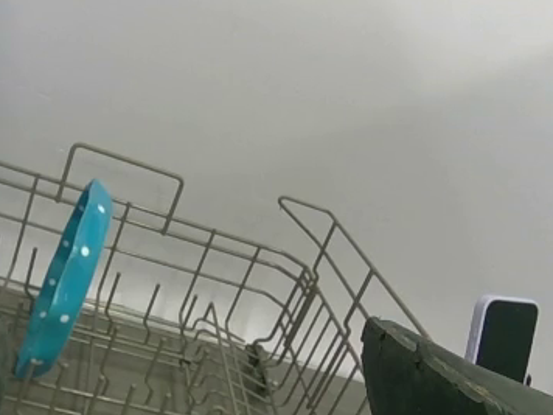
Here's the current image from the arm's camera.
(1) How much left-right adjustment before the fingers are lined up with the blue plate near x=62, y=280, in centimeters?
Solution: Left: 10.1 cm.
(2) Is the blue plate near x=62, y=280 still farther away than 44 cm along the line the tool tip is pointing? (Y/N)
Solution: N.
